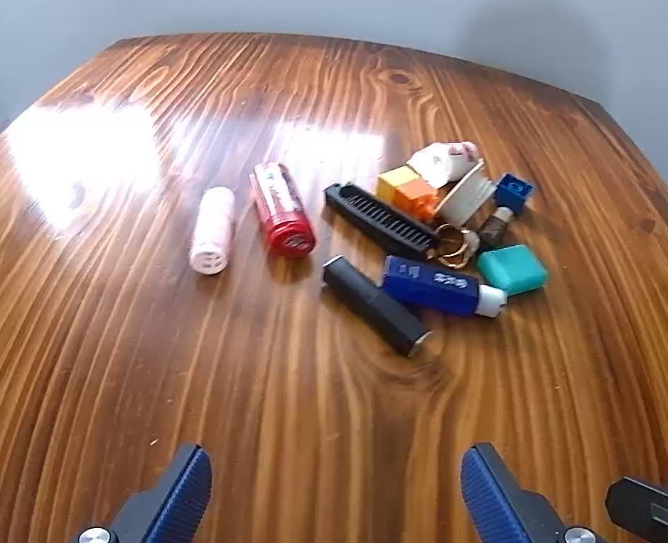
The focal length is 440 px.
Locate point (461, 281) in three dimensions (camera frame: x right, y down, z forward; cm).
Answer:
(8.8, 0.6, 29.3)

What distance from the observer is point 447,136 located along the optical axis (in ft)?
1.607

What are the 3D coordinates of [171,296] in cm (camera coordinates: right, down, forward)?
(-11.3, 1.5, 28.9)

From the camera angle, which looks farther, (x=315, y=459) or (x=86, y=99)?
(x=86, y=99)

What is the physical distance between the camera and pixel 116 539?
0.219 feet

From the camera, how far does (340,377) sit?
0.846 ft

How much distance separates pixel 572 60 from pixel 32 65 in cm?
125.2

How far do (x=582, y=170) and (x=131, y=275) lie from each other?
0.531 m

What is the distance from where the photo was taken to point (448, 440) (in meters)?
0.235

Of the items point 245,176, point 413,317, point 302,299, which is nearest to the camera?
point 413,317

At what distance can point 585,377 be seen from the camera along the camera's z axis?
0.904 ft

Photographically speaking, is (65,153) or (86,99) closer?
(65,153)

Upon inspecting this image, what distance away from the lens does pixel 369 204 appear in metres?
0.350

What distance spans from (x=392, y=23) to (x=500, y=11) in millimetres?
216

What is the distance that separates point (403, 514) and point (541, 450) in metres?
0.100

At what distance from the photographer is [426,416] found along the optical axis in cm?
24.5

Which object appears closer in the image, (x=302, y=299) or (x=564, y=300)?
(x=302, y=299)

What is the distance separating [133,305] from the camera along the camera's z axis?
282mm

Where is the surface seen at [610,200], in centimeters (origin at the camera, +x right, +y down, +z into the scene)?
(33.8, -10.0, 46.0)

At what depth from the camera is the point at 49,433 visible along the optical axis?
0.210 m

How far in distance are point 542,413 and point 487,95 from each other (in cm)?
52.9

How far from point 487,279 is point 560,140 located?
0.366 metres

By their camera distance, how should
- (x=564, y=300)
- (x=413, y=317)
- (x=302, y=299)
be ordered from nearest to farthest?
(x=413, y=317) < (x=302, y=299) < (x=564, y=300)
